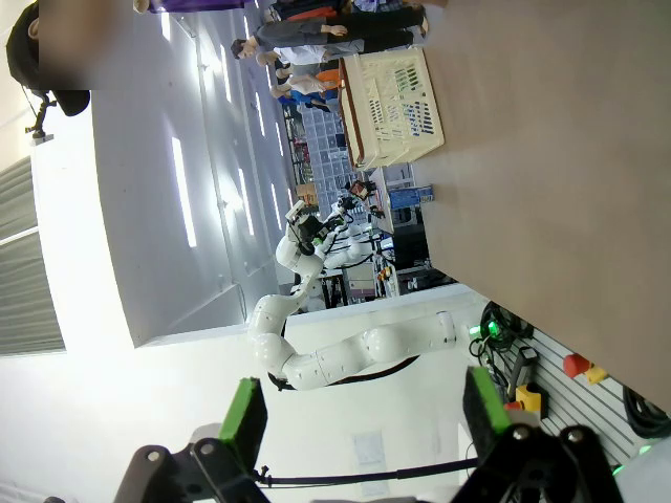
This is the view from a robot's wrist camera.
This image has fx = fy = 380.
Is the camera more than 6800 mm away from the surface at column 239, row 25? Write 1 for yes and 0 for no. 0
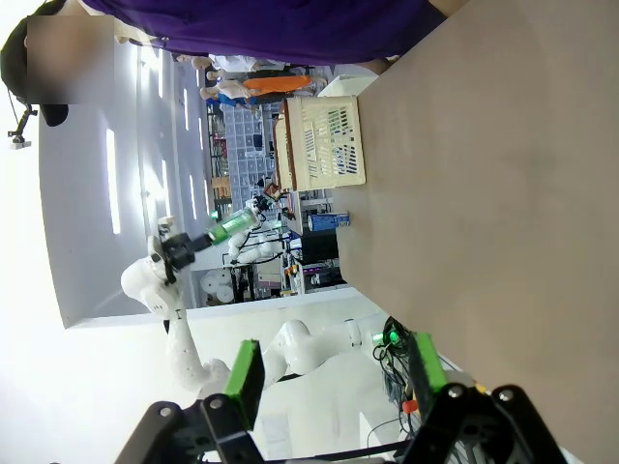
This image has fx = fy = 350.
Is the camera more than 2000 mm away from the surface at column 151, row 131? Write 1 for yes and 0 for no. 1
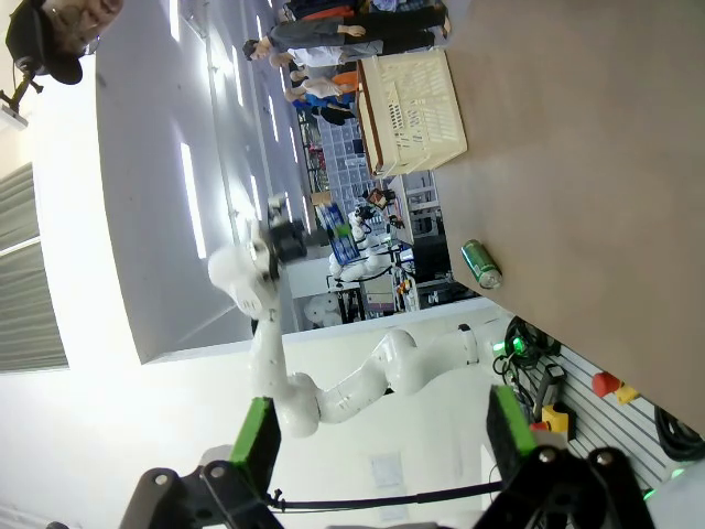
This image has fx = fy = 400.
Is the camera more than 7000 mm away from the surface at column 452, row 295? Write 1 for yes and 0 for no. 0
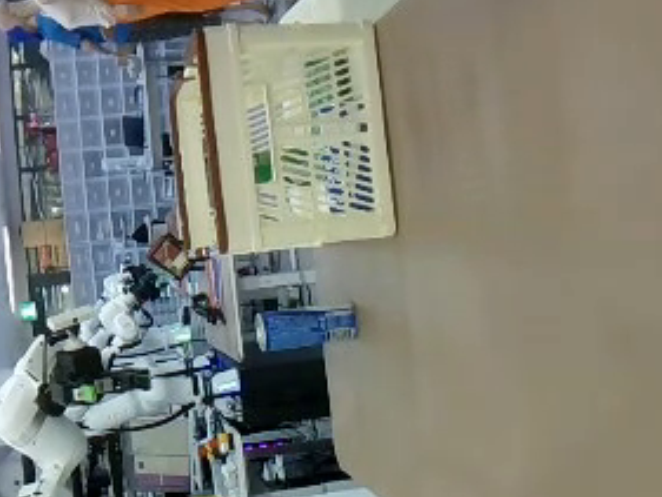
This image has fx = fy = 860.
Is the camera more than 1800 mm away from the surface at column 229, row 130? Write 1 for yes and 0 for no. 0
